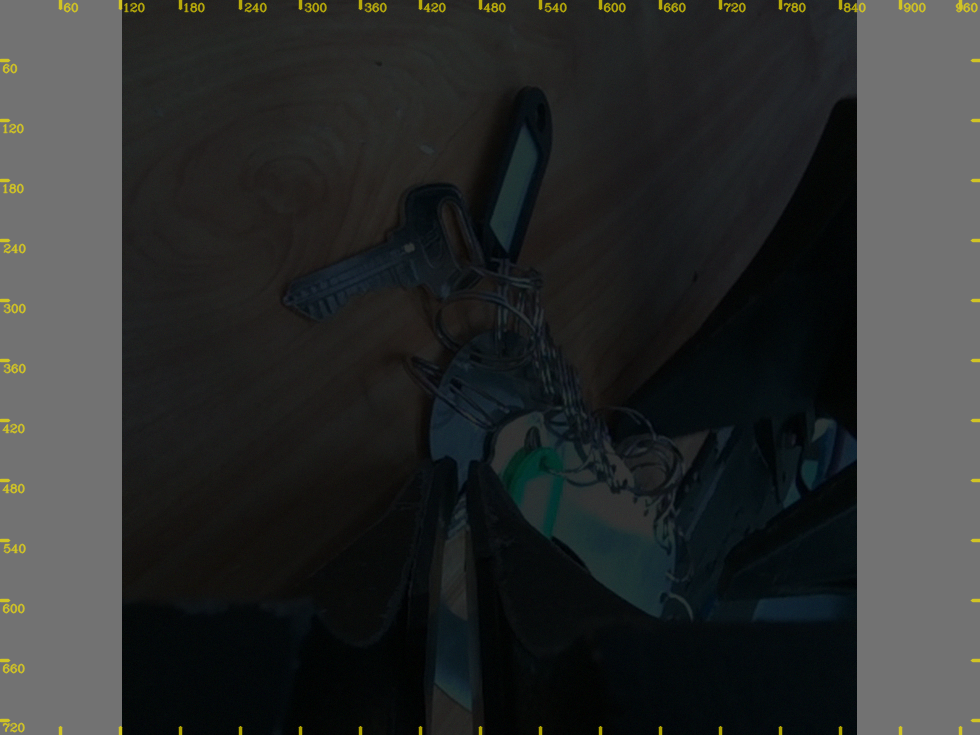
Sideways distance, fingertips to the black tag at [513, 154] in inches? Estimate: 0.6in right.
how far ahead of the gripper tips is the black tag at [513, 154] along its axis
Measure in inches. Roughly 2.7in ahead of the tips.
